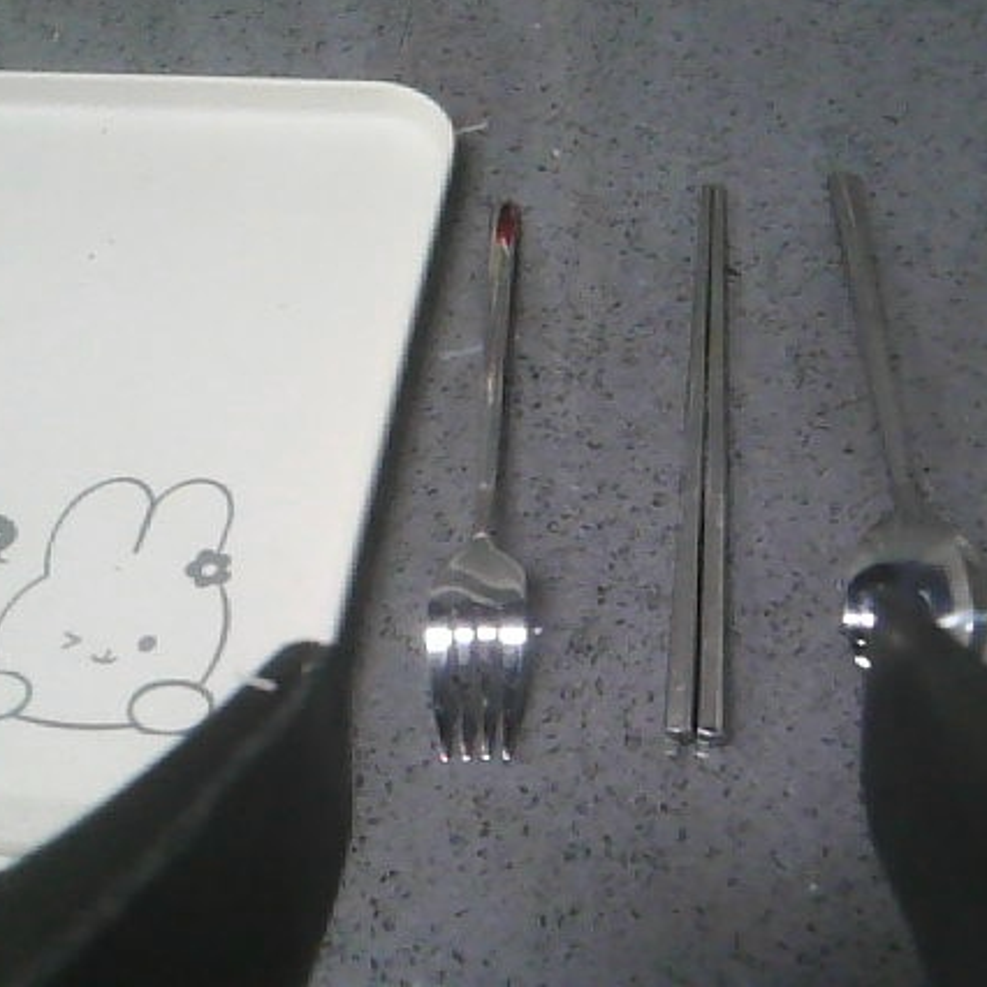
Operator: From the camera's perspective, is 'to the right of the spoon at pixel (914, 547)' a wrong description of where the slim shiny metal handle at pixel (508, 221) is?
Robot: yes
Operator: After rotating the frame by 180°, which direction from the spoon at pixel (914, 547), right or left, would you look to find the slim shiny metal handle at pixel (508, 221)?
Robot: right
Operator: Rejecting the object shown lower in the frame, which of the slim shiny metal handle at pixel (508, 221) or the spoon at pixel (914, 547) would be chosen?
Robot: the slim shiny metal handle
